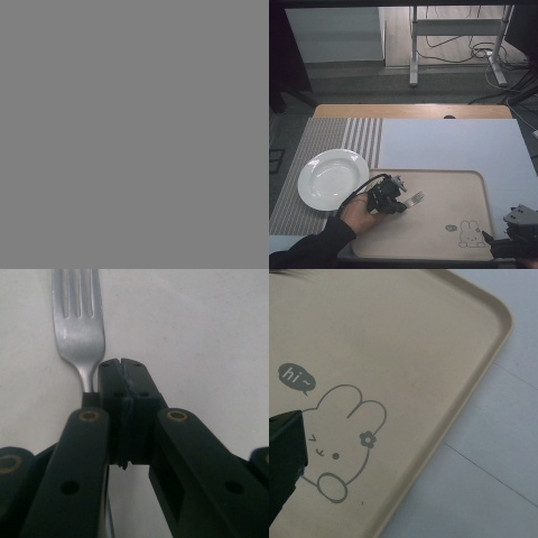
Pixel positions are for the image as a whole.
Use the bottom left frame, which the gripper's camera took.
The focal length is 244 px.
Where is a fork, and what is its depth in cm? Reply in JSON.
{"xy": [80, 329], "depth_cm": 11.5}
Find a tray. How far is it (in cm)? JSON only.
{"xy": [229, 341], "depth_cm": 12.9}
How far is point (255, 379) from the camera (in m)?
0.13
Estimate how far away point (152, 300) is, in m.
0.12
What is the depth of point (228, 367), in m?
0.13
